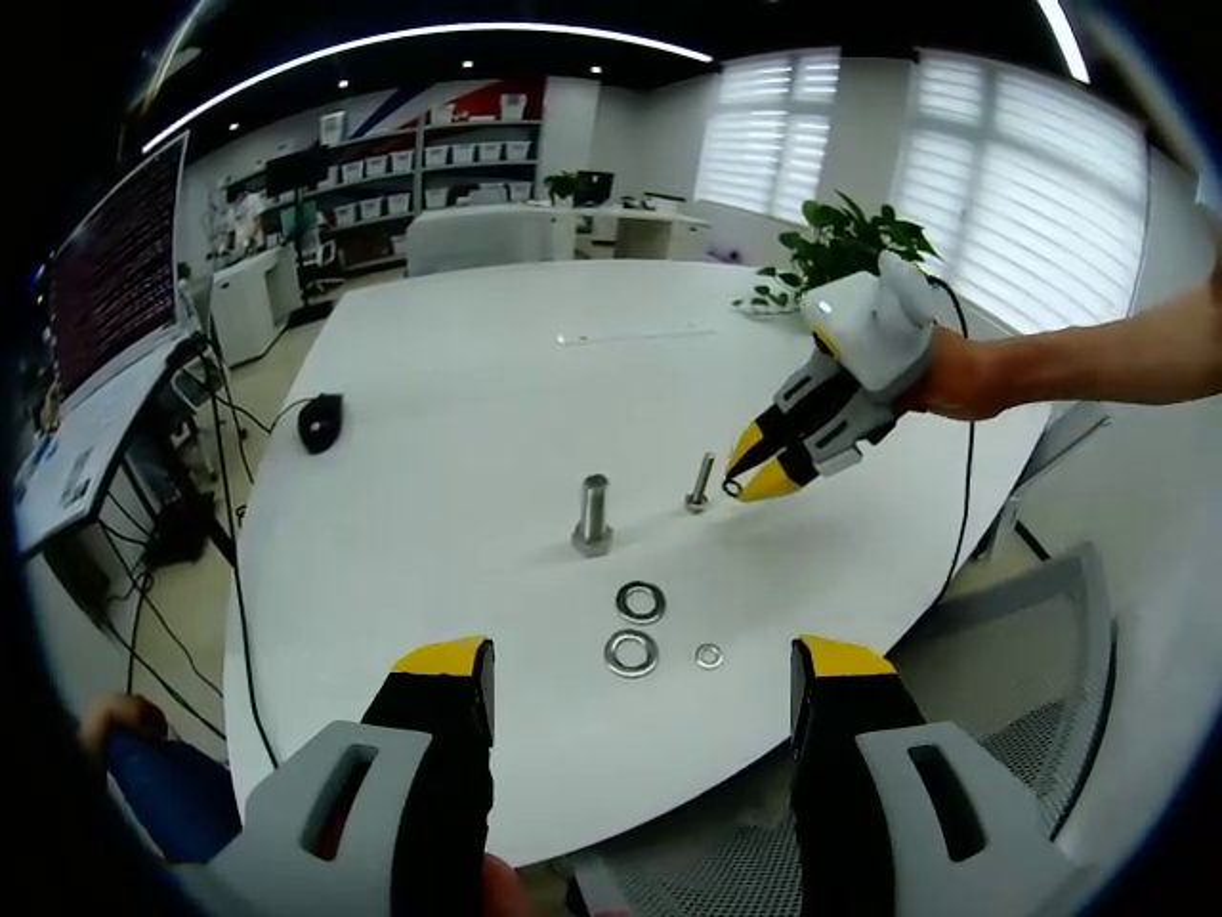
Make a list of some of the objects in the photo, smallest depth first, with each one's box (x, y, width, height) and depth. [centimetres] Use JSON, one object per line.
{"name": "silver metal bolt", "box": [571, 474, 42, 84], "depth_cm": 30.9}
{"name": "black computer mouse", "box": [298, 394, 46, 61], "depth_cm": 36.1}
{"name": "silver metal bolt", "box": [684, 453, 32, 61], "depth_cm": 36.5}
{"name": "green potted plant", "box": [733, 191, 205, 120], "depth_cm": 75.8}
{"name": "black monitor", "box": [575, 170, 38, 36], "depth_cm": 276.4}
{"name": "white storage bin", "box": [424, 145, 25, 23], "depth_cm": 289.1}
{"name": "white storage bin", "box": [477, 141, 25, 21], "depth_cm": 312.7}

